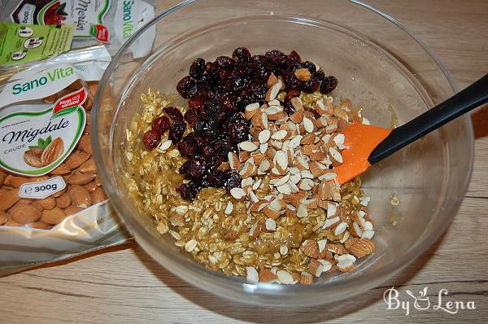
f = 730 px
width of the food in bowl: 6.7 inches
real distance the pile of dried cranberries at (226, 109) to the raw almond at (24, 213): 5.7 inches
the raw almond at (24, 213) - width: 0.5 inches
